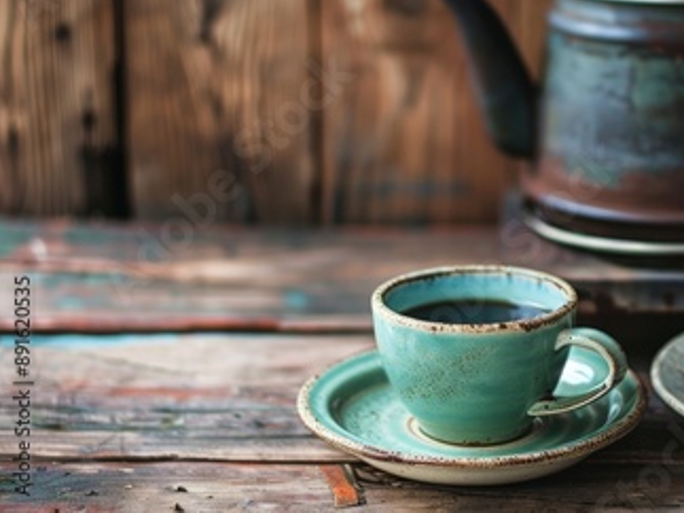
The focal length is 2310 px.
Quick question, how long is the teal saucer? Report lengths in cm. Round it. 15
Order the teal saucer and the teapot by distance to the camera: which is closest? teal saucer
